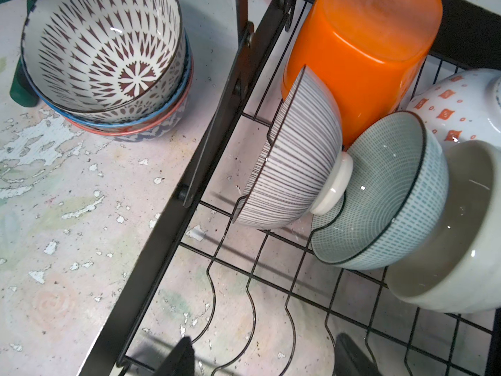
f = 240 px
Prompt: Keeping the cream bowl at pixel 476,239 where it is, which way must the striped bowl at pixel 294,156 be moved to reach it, right or left?
a. right
b. left
Response: a

Prompt: Hey, can you tell whether the gripper is left or right of the dish rack at pixel 153,247 in this picture?
a. left
b. right
Response: b

Prompt: To reach the dish rack at pixel 153,247, which way would the orange bowl at pixel 363,47 need to slide across the image, right or left?
a. right
b. left
Response: b

Prompt: Which direction in the image, down or up, should the orange bowl at pixel 363,47 be moved toward the striped bowl at pixel 294,156?
a. down
b. up
Response: a

Prompt: As seen in the frame, should the striped bowl at pixel 294,156 be carried up or down to reach the cream bowl at pixel 476,239?
a. up
b. down
Response: b

